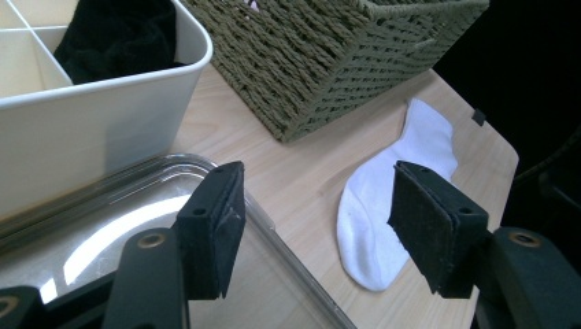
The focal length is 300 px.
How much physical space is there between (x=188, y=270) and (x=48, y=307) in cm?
2.7

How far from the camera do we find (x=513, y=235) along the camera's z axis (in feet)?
0.213

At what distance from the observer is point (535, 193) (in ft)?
1.359

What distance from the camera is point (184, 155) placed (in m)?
0.192

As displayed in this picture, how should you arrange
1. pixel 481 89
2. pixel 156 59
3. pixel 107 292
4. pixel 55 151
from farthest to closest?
1. pixel 481 89
2. pixel 156 59
3. pixel 55 151
4. pixel 107 292

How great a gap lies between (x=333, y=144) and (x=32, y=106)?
0.215 meters

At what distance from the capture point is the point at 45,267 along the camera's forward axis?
132 mm

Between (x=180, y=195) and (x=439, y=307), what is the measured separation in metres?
0.205

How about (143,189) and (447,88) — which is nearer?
(143,189)

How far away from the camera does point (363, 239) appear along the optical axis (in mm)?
210

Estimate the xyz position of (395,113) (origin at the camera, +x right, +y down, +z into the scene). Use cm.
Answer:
(12.5, -6.2, 35.7)

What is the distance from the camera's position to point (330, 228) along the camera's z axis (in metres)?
0.218

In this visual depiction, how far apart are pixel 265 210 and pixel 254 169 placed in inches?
1.27

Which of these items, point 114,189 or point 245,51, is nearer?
point 114,189

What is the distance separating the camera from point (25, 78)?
0.152 m

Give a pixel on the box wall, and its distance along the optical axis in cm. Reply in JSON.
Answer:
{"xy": [103, 117], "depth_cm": 12.2}

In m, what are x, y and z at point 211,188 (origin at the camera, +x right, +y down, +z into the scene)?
(-0.023, 0.007, 0.085)

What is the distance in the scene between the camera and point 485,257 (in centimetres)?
6.7
